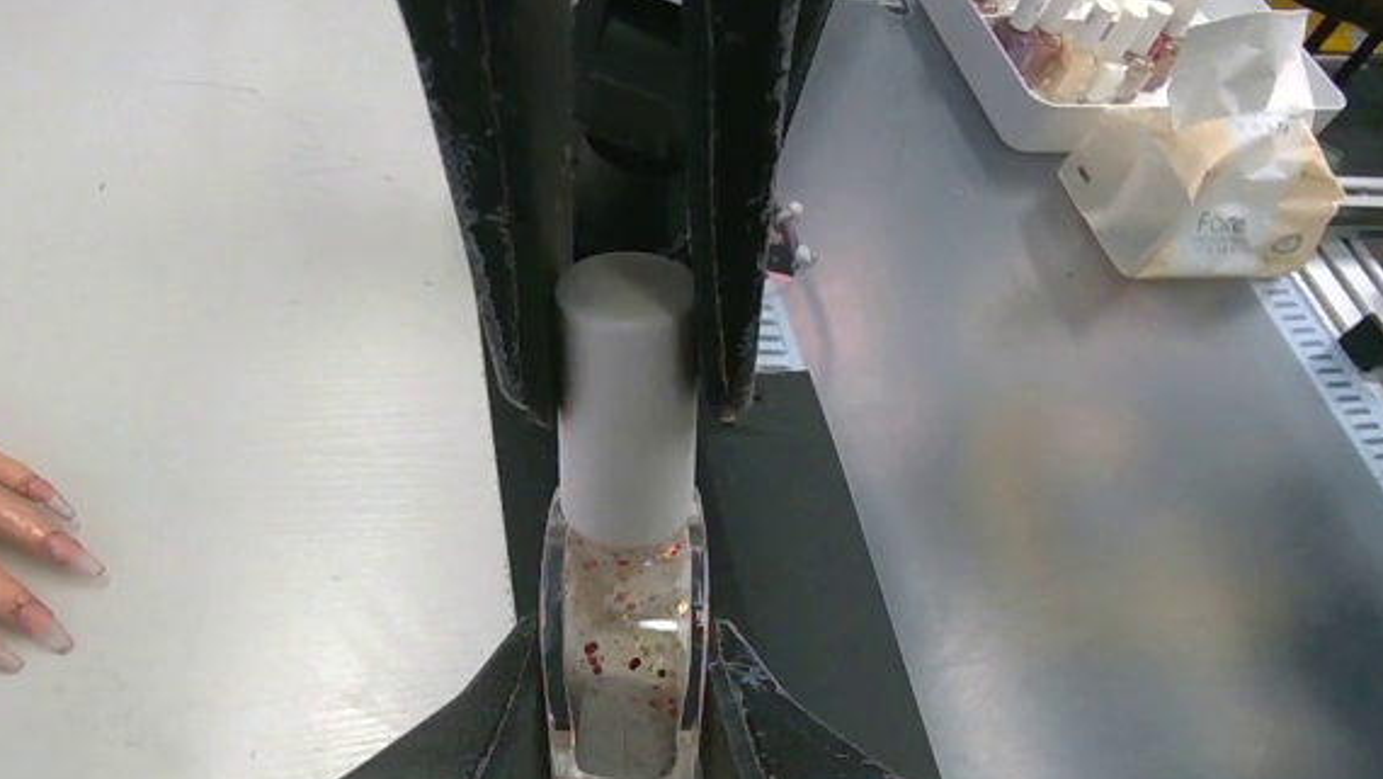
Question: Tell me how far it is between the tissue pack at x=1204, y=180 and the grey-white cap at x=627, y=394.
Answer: roughly 0.592 meters

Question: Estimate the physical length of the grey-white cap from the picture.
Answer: roughly 0.035 meters

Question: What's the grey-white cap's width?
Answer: roughly 0.015 meters

